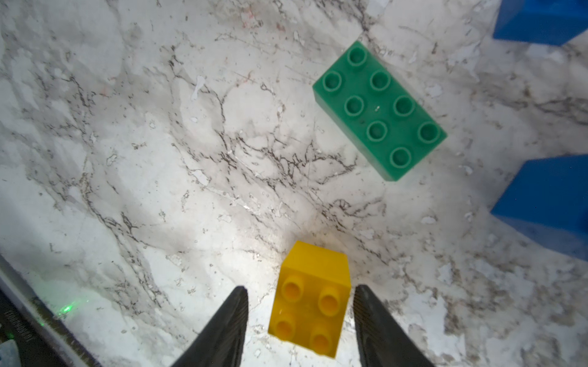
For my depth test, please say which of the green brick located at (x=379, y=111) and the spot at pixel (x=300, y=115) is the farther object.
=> spot at pixel (x=300, y=115)
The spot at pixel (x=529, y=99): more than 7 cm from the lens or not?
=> Yes.
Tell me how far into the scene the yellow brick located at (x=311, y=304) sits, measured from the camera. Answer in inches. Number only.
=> 3.5
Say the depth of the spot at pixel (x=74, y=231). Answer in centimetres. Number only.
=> 16.3
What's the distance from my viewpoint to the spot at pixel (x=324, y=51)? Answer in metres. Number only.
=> 0.126
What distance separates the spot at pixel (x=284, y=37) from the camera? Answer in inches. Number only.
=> 5.1
